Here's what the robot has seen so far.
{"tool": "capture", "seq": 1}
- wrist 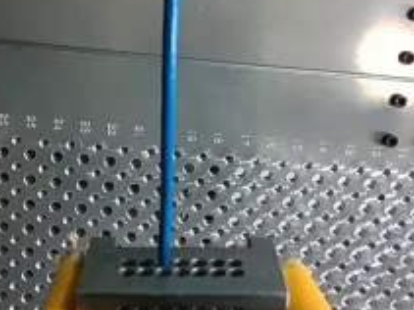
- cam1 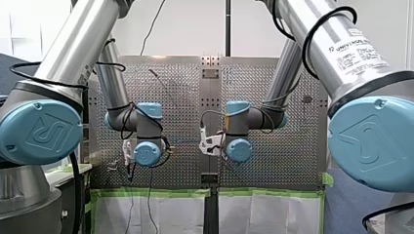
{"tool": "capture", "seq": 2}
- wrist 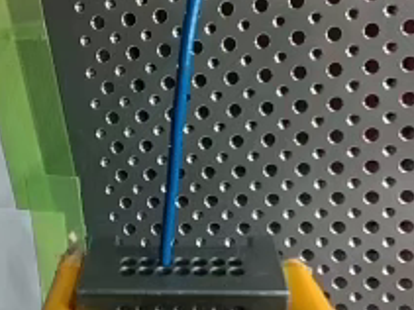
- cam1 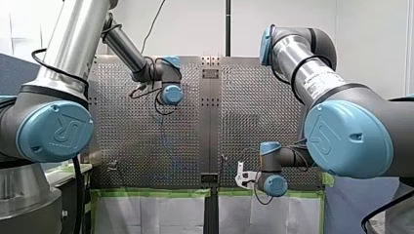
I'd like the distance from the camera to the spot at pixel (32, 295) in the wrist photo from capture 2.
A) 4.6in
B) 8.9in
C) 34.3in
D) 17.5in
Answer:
D) 17.5in
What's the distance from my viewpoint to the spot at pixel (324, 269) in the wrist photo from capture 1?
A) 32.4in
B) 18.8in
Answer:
B) 18.8in
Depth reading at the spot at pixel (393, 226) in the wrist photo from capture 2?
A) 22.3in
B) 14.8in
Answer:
B) 14.8in
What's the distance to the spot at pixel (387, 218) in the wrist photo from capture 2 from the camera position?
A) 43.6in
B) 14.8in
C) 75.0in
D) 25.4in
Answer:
B) 14.8in
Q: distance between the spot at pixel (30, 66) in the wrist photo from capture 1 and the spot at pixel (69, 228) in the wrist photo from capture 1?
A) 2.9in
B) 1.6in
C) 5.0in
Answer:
C) 5.0in
